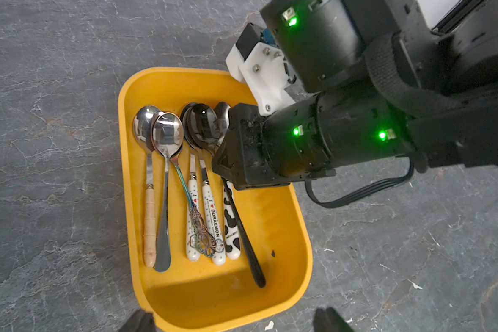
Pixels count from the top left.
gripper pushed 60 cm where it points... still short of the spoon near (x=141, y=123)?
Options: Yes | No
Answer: No
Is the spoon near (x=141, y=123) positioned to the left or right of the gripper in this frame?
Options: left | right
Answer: left
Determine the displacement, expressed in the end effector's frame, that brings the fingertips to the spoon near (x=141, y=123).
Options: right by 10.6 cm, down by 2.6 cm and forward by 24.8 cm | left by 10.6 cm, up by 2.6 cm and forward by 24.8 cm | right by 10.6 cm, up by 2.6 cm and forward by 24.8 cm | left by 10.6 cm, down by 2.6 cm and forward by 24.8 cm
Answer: left by 10.6 cm, down by 2.6 cm and forward by 24.8 cm
